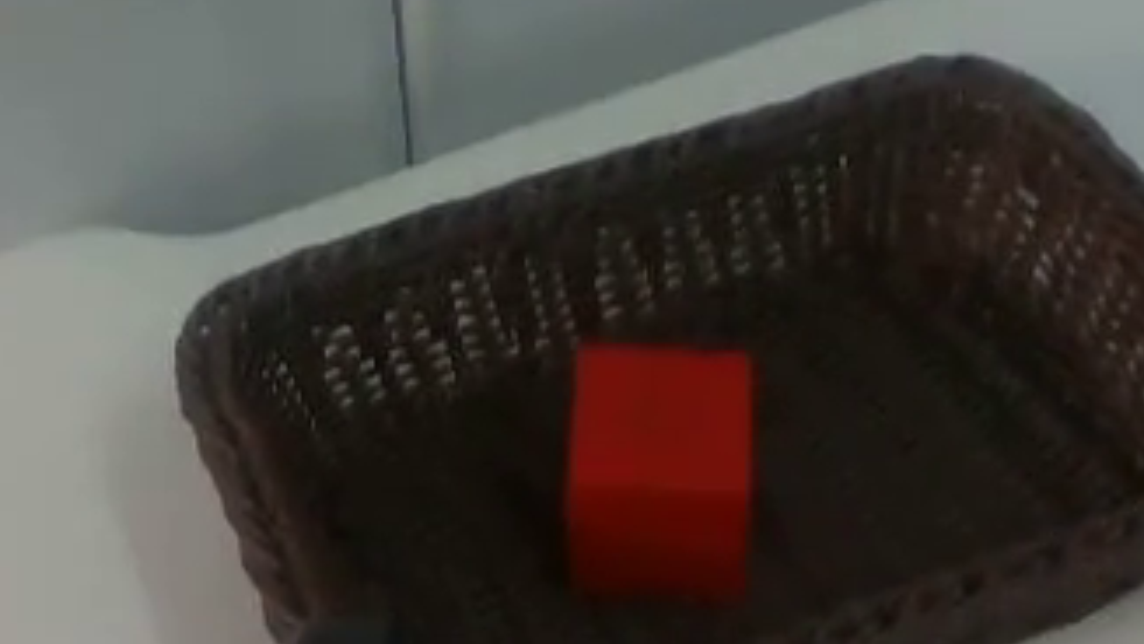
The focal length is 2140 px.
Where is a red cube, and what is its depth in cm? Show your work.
Pixel: (662, 414)
Edge pixels: (659, 348), (659, 593)
Size in pixels = 593 - 348 = 245 px
Real size: about 6.8 cm
Depth = focal length * real size / size in pixels = 2140 * 6.8 / 245 = 59.4 cm
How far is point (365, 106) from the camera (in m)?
0.788
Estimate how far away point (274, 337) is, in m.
0.632
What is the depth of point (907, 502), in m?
0.630
